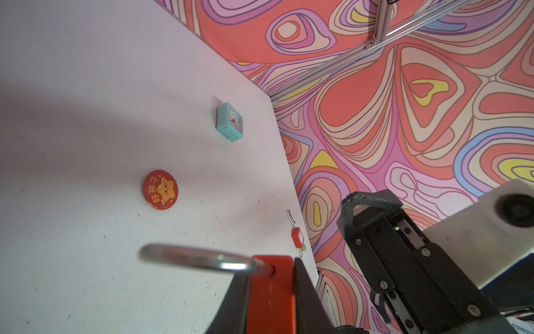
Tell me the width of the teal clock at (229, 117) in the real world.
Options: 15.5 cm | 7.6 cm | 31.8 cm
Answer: 7.6 cm
